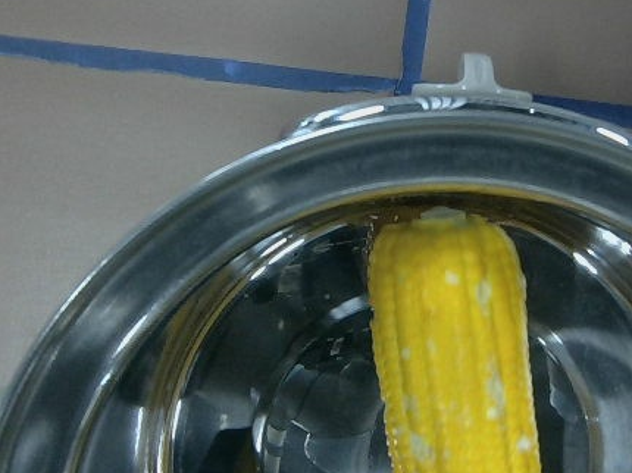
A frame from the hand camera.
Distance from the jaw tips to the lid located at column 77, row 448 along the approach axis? 11 millimetres
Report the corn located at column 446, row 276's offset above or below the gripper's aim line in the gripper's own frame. 30 millimetres up
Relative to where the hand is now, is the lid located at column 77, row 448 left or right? left
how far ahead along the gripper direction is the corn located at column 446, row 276 40 millimetres
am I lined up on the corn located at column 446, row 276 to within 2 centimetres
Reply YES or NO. NO
